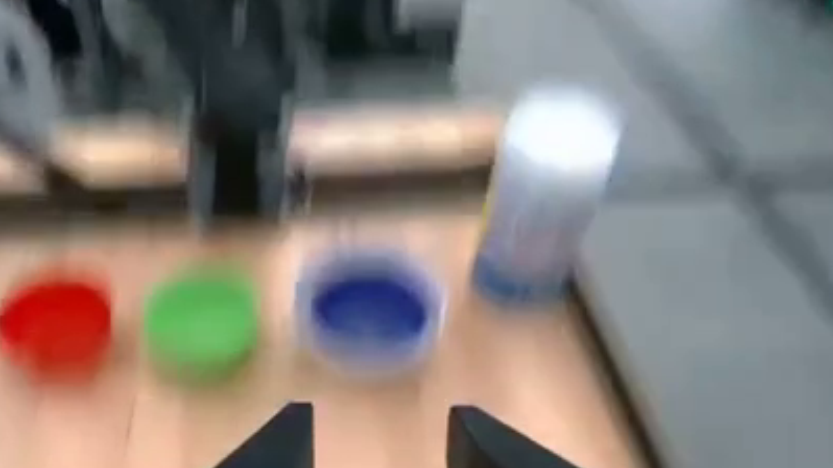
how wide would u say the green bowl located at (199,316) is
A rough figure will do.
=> 117 millimeters
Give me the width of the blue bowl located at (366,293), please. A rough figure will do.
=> 149 millimeters
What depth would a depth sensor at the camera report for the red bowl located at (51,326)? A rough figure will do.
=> 732 millimeters
